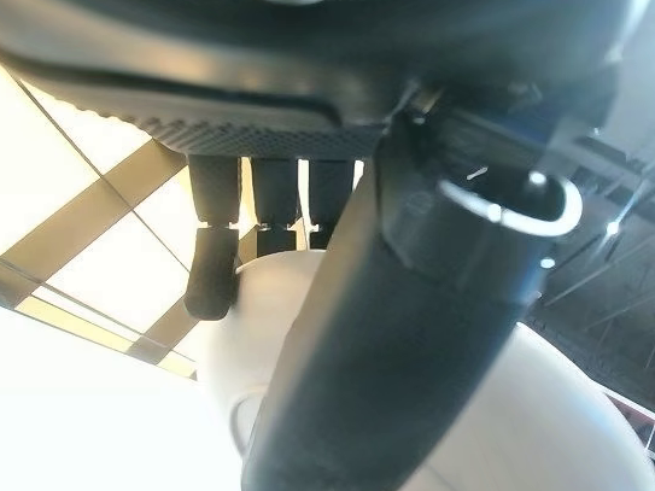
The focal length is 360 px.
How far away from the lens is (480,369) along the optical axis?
0.209 ft

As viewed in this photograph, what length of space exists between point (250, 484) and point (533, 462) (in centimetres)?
7.0

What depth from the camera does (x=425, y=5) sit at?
1.72 inches

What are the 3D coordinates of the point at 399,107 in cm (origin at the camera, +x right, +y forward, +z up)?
(1.1, 5.6, 2.0)

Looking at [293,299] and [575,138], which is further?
[293,299]

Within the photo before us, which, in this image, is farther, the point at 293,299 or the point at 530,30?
the point at 293,299

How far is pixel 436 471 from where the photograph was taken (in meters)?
0.08

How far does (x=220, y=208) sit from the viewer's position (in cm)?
11.3

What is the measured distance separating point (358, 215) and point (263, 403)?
54 mm

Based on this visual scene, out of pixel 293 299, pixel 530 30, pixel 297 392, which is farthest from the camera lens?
pixel 293 299

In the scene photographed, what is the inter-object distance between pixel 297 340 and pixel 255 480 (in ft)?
0.14

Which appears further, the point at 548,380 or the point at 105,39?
the point at 548,380

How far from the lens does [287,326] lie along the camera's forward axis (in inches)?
3.93

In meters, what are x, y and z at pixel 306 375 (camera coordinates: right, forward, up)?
(-0.004, 0.071, -0.026)

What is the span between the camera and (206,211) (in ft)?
0.37

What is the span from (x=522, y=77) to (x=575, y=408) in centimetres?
7.5

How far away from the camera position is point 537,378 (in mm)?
81

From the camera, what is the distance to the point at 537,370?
0.267 feet

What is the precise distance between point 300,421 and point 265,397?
0.047ft

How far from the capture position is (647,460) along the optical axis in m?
0.09

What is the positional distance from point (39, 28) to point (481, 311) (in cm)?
7.0

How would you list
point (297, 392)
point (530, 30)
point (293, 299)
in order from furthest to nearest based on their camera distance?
point (293, 299) → point (297, 392) → point (530, 30)

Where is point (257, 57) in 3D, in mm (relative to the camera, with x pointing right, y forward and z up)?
(-9, 49, 24)
